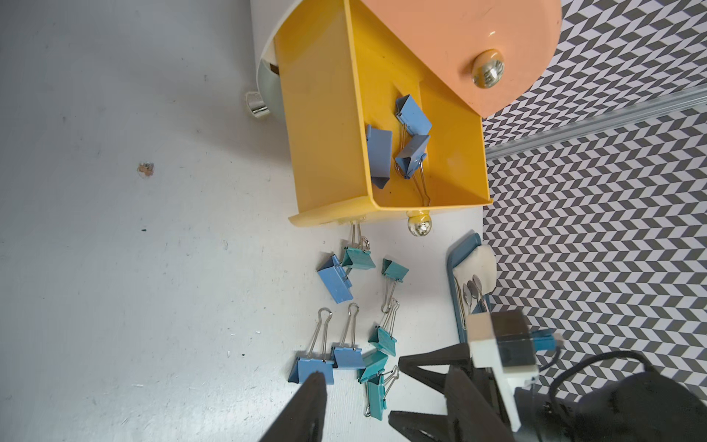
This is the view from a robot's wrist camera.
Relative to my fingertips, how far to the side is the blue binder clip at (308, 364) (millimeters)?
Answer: About 76 mm to the left.
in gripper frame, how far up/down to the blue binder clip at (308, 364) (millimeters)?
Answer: You'd move 164 mm down.
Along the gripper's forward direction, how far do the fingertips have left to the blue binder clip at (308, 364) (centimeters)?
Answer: About 13 cm along the axis.
